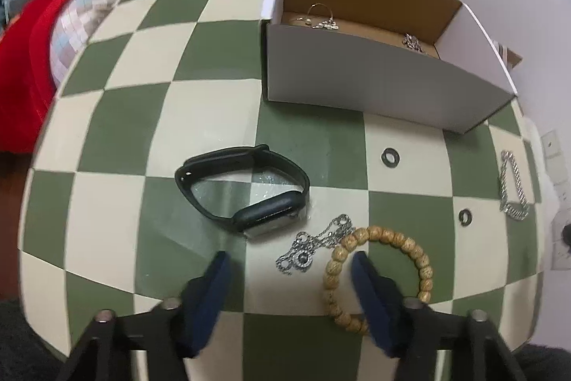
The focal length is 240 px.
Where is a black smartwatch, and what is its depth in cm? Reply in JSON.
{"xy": [280, 210], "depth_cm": 11.6}
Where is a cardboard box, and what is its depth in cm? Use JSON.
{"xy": [362, 67], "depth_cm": 12.5}
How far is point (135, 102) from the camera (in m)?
0.160
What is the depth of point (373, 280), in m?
0.095
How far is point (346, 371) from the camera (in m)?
0.126
